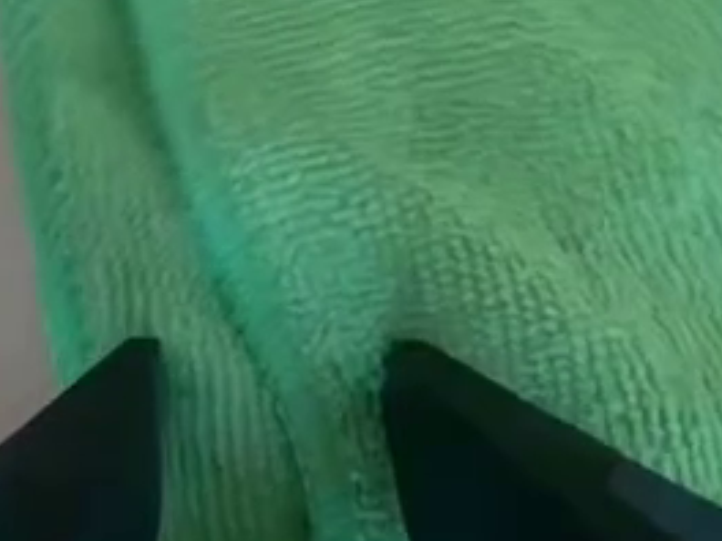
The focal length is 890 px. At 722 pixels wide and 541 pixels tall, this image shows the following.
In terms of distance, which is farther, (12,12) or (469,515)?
(12,12)

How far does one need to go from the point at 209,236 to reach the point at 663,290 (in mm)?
57

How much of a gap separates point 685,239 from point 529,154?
2.2 cm

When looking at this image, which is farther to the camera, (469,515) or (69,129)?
(69,129)

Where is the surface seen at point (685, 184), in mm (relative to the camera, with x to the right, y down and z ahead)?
(40, -11, 120)

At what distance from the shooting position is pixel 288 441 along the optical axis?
10.8 centimetres

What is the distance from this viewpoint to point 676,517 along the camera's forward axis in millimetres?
69

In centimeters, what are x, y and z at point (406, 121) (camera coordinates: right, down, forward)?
(0.5, -1.9, 11.5)

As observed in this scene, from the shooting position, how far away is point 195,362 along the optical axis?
108mm

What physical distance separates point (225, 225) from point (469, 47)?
0.04 metres

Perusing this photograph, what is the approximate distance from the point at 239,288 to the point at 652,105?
0.190 feet

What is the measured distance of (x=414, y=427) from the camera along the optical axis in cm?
9.8

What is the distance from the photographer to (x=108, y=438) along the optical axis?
7.3cm

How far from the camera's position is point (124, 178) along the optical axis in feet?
0.36

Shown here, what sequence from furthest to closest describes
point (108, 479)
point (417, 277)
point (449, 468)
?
point (417, 277), point (449, 468), point (108, 479)

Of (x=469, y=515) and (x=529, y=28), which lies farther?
(x=529, y=28)

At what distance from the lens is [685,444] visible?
113 millimetres

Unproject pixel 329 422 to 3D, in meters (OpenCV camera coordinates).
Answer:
(-0.004, 0.018, 0.108)

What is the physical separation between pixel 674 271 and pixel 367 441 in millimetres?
44

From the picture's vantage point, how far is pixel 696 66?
0.403 feet

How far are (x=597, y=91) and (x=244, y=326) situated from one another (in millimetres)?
54

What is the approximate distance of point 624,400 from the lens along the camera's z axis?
11.2 centimetres

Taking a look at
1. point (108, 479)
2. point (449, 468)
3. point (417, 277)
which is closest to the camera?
point (108, 479)
